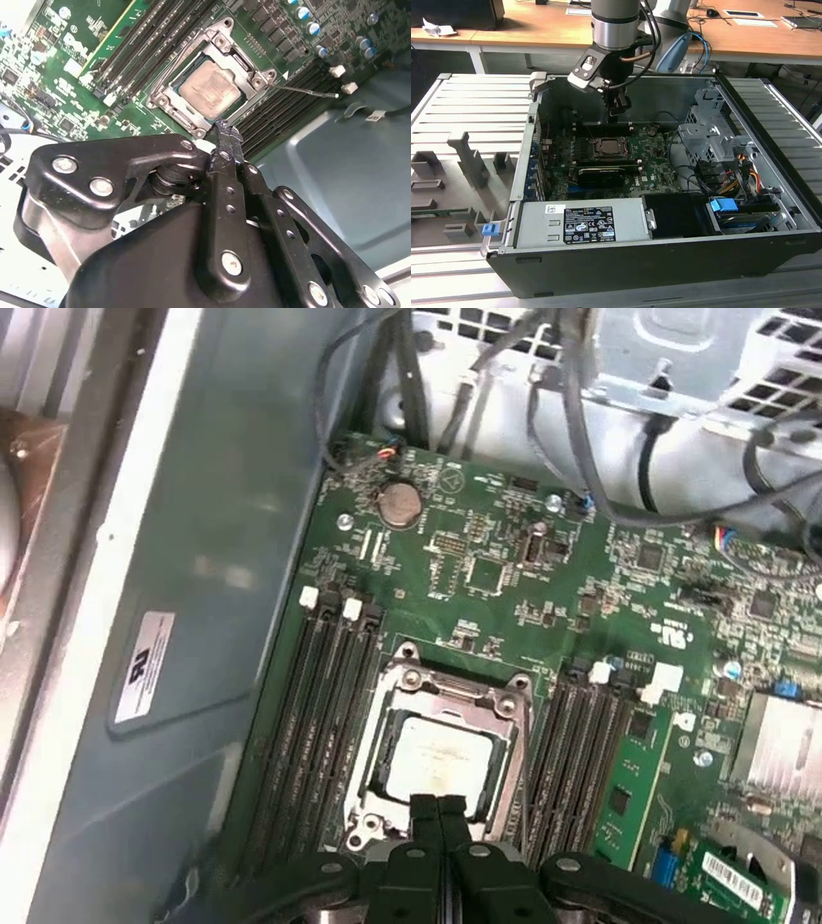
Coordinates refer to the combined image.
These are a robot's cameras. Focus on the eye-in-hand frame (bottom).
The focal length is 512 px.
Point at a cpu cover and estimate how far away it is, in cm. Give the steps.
Pixel: (453, 683)
Edges: (361, 740), (518, 783)
Span in the image = sqrt((518 - 361)^2 + (783 - 740)^2) = 163 px
True span: about 7.7 cm
Distance from the camera = focal length * true span / span in the image = 512 * 7.7 / 163 = 24.2 cm
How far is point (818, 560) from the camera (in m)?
0.23
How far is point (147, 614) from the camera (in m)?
0.13
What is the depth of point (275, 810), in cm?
24.3
